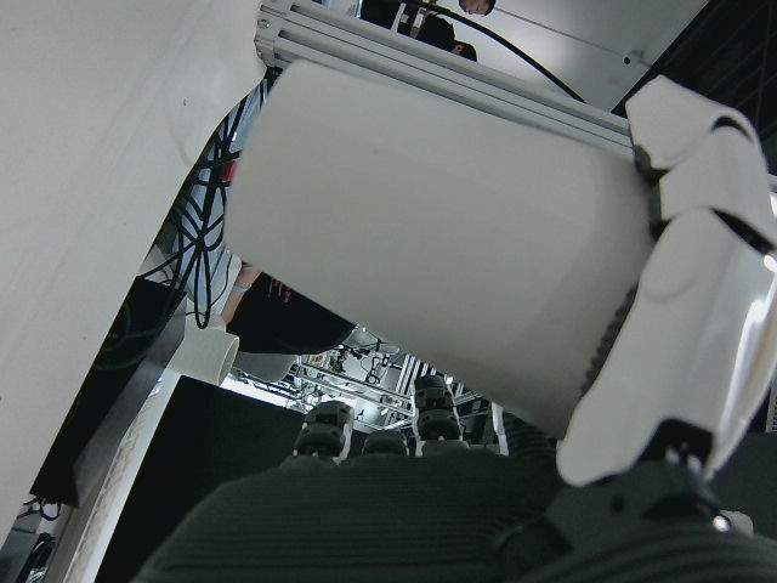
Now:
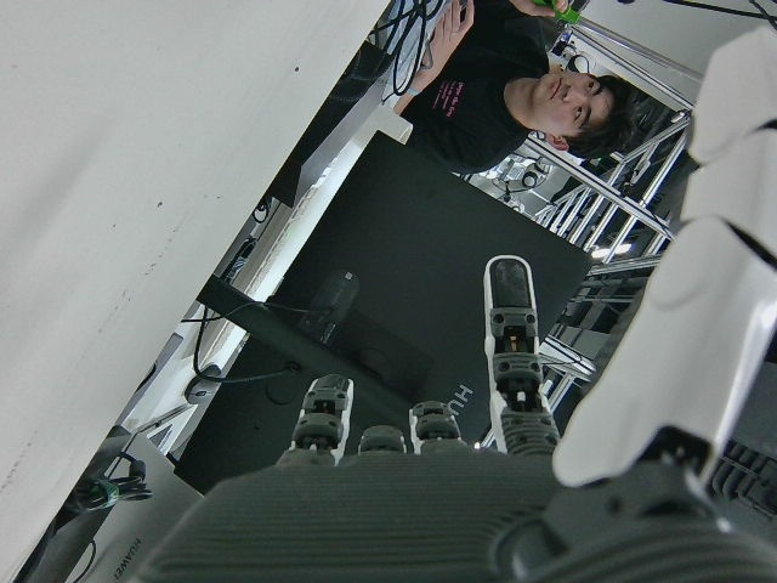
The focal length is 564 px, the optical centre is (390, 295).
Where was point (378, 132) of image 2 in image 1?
[181, 380]
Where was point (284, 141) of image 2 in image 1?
[18, 470]
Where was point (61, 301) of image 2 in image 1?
out of view
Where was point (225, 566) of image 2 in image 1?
on the gripper
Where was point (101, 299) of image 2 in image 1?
out of view
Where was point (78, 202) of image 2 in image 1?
out of view
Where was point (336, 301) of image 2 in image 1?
out of view
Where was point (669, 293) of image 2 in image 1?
on the gripper
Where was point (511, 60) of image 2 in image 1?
hidden
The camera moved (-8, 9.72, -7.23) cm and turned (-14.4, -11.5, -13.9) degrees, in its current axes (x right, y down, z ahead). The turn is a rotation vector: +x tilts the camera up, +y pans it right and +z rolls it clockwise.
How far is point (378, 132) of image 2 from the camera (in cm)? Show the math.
Same point in image 1: (181, 380)
Lens distortion: small
With the camera's turn undone = (181, 380) rotated by (14.4, 11.5, 13.9) degrees = (305, 201)
Disparity in x = 305 - 378 = -73 px
Pixels from centre = 305 - 390 = -85 px
Depth = (focal length * move right - pixels from centre * move ahead) / disparity = (564 * (-8) - (-85) * (-7.23)) / (-73) = (-4512 - 614.55) / (-73) = -5126.55 / (-73) = 70.2 cm
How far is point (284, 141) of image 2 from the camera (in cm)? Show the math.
Same point in image 1: (18, 470)
Lens distortion: small
With the camera's turn undone = (18, 470) rotated by (14.4, 11.5, 13.9) degrees = (159, 245)
Disparity in x = 159 - 284 = -125 px
Pixels from centre = 159 - 390 = -231 px
Depth = (focal length * move right - pixels from centre * move ahead) / disparity = (564 * (-8) - (-231) * (-7.23)) / (-125) = (-4512 - 1670.13) / (-125) = -6182.13 / (-125) = 49.5 cm
